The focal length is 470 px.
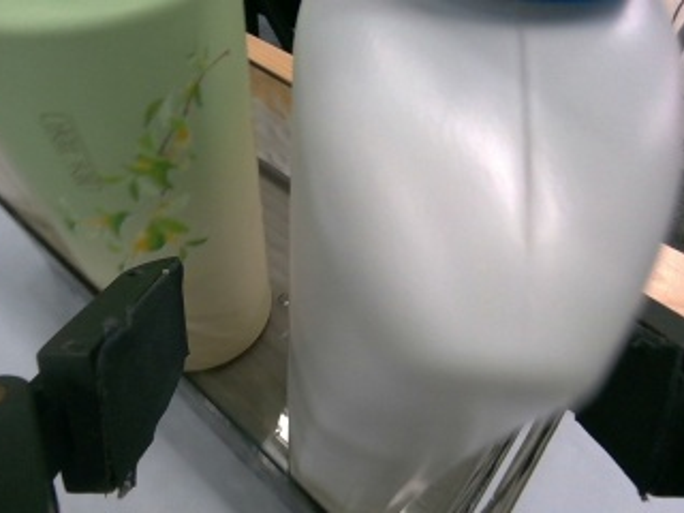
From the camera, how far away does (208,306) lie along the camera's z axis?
0.607 ft

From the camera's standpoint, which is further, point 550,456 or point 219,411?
point 550,456

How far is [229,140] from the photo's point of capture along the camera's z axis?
136mm

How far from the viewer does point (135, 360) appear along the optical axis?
0.07 meters

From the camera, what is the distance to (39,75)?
9.6 cm

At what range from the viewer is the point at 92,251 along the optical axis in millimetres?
151

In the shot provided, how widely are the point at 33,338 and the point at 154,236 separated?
155mm

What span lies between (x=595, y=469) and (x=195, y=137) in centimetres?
22.9

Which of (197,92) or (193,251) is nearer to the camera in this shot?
(197,92)

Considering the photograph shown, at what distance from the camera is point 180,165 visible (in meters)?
0.13

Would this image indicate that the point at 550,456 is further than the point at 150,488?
Yes

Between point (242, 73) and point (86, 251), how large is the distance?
8.1 centimetres

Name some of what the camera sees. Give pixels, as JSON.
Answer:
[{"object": "white bottle", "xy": [464, 244]}]

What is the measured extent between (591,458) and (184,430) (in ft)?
0.64

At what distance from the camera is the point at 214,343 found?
0.693 feet

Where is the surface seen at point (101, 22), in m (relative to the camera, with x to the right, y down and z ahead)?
(-0.049, -0.047, 0.091)

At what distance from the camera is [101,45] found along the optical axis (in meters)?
0.09

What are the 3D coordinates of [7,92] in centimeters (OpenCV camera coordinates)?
(-7.5, -3.7, 10.0)
